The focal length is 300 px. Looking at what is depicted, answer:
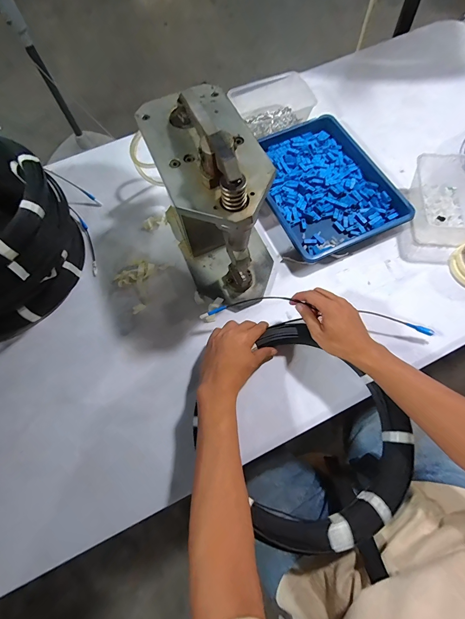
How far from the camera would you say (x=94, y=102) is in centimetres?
206.8

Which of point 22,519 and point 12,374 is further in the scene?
point 12,374

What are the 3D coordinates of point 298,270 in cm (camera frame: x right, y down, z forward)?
(12.5, -7.4, 56.4)

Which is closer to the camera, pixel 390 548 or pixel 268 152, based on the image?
pixel 390 548

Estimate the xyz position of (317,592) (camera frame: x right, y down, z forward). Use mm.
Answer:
(111, 371, 386)

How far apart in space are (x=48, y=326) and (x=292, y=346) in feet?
1.452

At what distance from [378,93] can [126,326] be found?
816 mm

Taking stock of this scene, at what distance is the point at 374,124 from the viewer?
692mm

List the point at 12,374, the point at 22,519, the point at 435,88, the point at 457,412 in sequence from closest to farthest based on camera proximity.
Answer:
1. the point at 457,412
2. the point at 22,519
3. the point at 12,374
4. the point at 435,88

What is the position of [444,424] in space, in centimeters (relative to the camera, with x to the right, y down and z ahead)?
(25.0, 13.6, 34.9)

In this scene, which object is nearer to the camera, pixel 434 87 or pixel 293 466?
pixel 293 466

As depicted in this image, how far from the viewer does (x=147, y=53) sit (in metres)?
2.180

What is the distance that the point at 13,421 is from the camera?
46.6cm

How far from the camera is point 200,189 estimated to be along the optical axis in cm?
36.2

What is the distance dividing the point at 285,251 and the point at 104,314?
1.195 ft

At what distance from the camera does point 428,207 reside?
589 mm

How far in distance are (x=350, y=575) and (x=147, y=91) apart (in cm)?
258.6

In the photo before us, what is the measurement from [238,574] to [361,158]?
711 millimetres

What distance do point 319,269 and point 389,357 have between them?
221 millimetres

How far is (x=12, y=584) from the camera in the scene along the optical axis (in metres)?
0.397

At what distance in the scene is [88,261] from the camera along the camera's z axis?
0.584 metres

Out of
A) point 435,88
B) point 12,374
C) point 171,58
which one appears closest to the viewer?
point 12,374

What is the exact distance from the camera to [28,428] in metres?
0.465
